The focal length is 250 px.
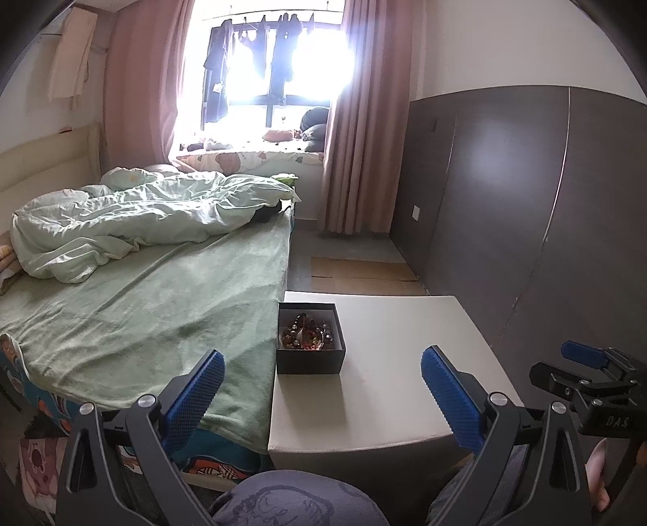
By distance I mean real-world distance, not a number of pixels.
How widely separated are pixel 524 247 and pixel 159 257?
3.988ft

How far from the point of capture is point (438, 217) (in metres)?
1.282

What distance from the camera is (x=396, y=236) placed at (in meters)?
1.925

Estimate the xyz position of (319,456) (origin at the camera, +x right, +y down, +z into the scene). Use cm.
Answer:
(-0.5, 23.7, 26.7)

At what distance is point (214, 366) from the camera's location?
0.099 meters

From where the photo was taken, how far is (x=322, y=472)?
30.2cm

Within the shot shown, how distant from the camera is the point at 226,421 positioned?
0.279 meters

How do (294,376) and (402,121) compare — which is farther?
(402,121)

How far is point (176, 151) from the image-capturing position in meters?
1.727

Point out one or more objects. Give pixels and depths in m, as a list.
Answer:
- small black open box [311,339]: 0.416 m
- crumpled duvet [134,218]: 0.660 m
- green sheet [141,315]: 0.423 m
- dark panelled wall [525,222]: 0.645 m
- low white table [404,363]: 0.411 m

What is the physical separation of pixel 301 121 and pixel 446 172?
1.420 meters

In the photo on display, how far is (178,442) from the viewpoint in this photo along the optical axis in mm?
61

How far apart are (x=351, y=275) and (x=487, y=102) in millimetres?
1249

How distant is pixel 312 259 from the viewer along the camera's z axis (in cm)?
164.6

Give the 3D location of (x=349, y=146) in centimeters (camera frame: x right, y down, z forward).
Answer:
(18.4, -92.8, 158.3)

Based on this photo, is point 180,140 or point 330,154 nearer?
point 330,154

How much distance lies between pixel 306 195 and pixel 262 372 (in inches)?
68.15

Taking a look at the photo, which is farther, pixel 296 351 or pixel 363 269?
pixel 363 269
